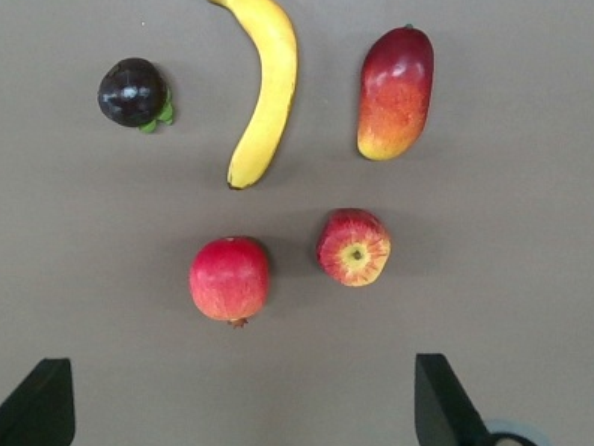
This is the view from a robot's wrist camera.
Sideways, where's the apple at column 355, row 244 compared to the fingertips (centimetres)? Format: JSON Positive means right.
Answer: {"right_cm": 7.4}
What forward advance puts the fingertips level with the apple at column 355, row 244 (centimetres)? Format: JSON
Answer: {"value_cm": 35.9}
